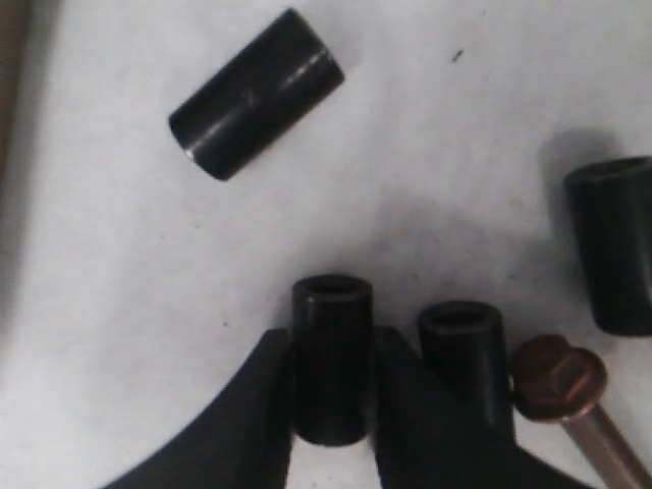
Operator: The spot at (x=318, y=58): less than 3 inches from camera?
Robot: Nope
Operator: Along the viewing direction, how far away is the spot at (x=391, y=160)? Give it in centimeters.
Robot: 11.8
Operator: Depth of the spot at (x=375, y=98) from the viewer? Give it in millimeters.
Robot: 116
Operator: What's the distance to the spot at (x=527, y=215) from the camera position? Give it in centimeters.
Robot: 11.8
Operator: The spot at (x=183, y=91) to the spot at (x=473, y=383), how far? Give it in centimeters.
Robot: 9.2
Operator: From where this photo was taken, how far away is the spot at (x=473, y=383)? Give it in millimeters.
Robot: 106
